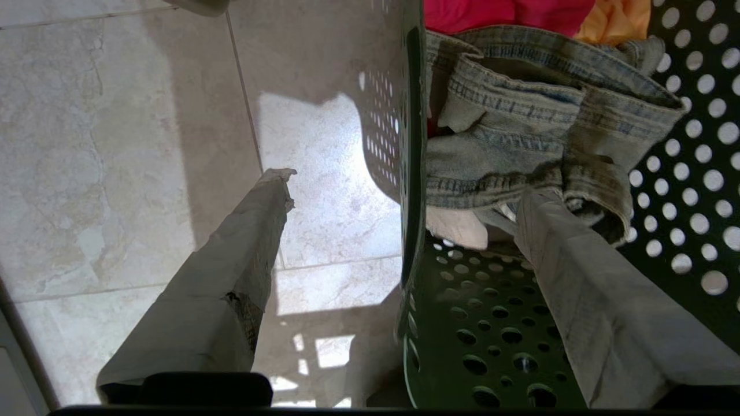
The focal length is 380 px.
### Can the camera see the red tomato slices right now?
no

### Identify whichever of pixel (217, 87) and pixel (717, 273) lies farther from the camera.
pixel (217, 87)

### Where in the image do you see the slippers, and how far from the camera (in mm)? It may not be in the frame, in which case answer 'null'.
null

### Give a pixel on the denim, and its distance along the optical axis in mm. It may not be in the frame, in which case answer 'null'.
(521, 144), 305 mm

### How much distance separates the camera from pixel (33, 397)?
592 mm

